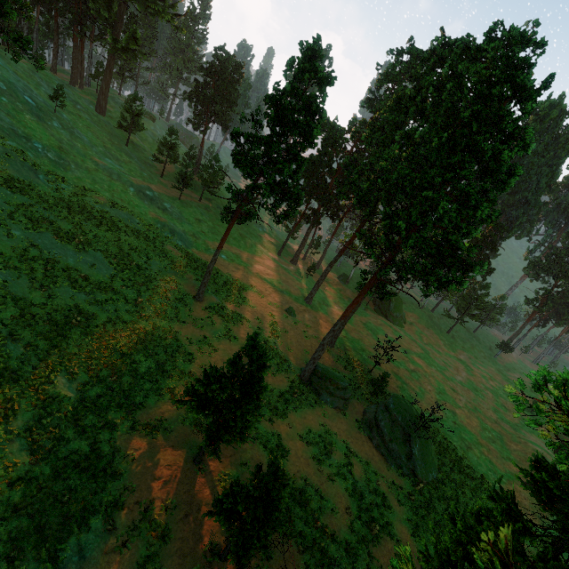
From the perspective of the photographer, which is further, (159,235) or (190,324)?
(159,235)

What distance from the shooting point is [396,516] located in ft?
68.1

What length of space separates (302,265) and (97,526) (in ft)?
179

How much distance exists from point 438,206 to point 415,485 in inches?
901

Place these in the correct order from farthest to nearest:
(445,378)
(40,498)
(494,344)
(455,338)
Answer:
1. (494,344)
2. (455,338)
3. (445,378)
4. (40,498)

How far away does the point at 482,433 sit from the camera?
1431 inches

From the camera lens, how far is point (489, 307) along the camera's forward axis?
6969 centimetres

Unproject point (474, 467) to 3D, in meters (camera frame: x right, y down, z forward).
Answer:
(19.77, 19.02, 29.62)

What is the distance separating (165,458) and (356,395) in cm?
2117

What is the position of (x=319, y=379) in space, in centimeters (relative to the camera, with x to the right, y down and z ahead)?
(350, 944, 2838)

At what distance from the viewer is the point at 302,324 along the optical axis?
3897 cm

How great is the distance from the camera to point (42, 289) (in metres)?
19.4

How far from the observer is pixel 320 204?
5159 cm

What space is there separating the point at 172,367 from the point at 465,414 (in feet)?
127

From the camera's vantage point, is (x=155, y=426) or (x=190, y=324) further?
(x=190, y=324)

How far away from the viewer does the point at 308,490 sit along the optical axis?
18.5m

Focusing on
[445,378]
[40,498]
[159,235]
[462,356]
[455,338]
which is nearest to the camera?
[40,498]

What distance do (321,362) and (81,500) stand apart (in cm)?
2525

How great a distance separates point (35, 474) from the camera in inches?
491

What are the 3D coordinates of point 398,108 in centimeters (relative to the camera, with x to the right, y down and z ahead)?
(1318, -2025, 3281)

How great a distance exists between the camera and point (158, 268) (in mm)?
30078

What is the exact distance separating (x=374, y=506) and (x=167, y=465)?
14.8 meters
